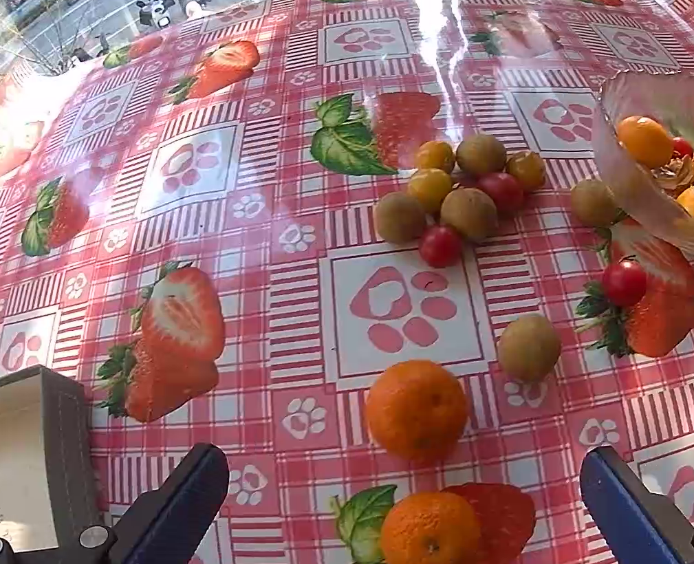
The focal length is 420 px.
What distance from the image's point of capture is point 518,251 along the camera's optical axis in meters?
0.201

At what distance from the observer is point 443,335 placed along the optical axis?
0.186 meters

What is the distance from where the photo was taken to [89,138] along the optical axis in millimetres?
319

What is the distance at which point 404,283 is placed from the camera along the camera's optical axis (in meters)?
0.201

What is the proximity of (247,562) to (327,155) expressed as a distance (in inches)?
8.71

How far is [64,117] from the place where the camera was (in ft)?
1.163

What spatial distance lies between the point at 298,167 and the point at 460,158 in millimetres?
95

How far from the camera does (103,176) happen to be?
0.940 ft

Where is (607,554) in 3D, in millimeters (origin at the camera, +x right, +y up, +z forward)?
(107, -113, 125)

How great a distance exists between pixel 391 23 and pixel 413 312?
0.274m

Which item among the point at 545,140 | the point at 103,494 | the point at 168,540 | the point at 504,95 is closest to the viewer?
the point at 168,540

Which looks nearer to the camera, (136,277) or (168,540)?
(168,540)

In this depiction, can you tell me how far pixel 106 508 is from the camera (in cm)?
17.0

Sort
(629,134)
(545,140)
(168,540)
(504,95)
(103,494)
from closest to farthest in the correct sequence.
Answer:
(168,540) < (103,494) < (629,134) < (545,140) < (504,95)

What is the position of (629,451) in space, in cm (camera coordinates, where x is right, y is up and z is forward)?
(12.2, -7.3, 14.5)

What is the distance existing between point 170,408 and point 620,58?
42.0 cm

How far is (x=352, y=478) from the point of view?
163 millimetres

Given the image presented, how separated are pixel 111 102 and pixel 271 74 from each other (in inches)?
6.76

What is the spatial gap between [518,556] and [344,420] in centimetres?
9.5

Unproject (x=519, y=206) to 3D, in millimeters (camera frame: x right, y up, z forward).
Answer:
(92, 42, 213)

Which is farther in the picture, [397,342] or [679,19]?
[679,19]

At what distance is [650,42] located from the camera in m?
0.288

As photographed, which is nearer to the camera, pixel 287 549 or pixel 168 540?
pixel 168 540
